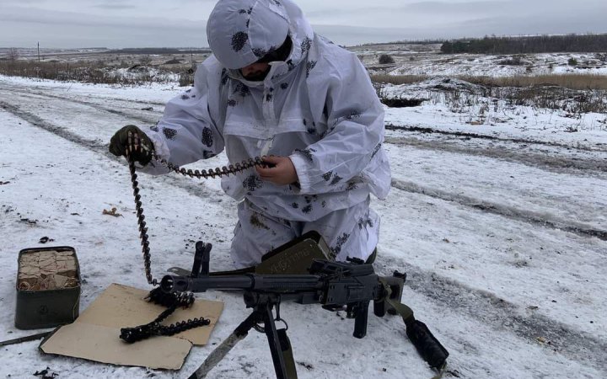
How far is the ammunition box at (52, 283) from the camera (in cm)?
226.2
